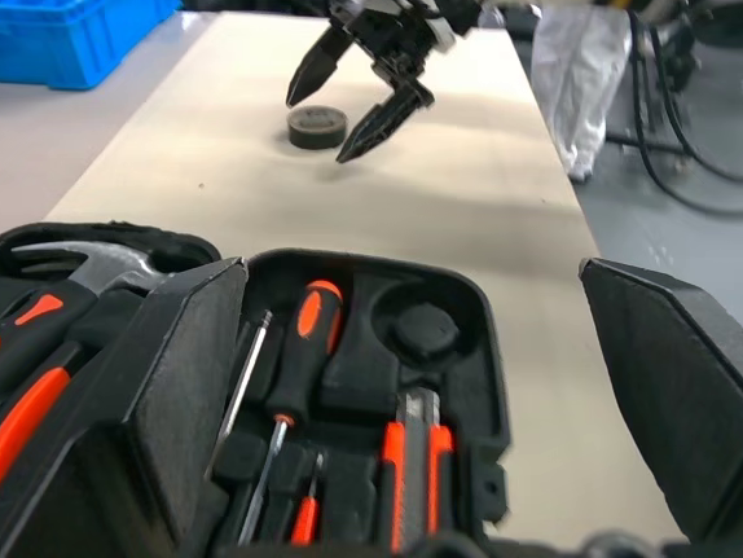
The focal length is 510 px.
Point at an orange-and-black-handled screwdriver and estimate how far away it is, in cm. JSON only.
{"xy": [312, 334], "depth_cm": 25.1}
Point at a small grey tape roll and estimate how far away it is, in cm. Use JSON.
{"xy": [315, 127], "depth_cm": 44.3}
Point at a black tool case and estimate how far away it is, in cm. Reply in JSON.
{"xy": [105, 480], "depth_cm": 5.9}
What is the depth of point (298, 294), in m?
0.285
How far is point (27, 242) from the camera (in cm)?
29.0
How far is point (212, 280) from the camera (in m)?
0.085
